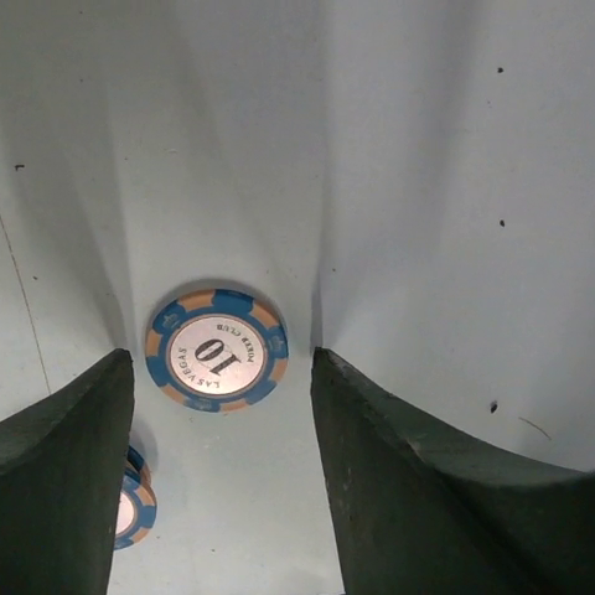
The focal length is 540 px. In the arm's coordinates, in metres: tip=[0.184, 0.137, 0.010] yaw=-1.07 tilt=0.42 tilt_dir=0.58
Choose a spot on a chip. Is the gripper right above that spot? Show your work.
Chip: at (217, 346)
Going straight down, the gripper lands at: (222, 357)
Offset right in the image ~ 0.000 m
Offset up in the image ~ 0.004 m
Image right, in the arm's axes = (cos(yaw), sin(yaw)) = (cos(-1.07), sin(-1.07)) = (0.480, -0.877)
Image up, in the arm's axes = (-sin(yaw), cos(yaw)) = (0.877, 0.480)
Move = offset right * image right + offset up * image up = 0.000 * (0.480, -0.877) + 0.004 * (0.877, 0.480) = (0.004, 0.002) m
Goal = tip + move = (0.184, 0.137) + (0.004, 0.002) = (0.188, 0.139) m
Distance to move = sqrt(0.004**2 + 0.002**2) = 0.004 m
Lined up (within 0.02 m)? 0.004 < 0.02, so yes
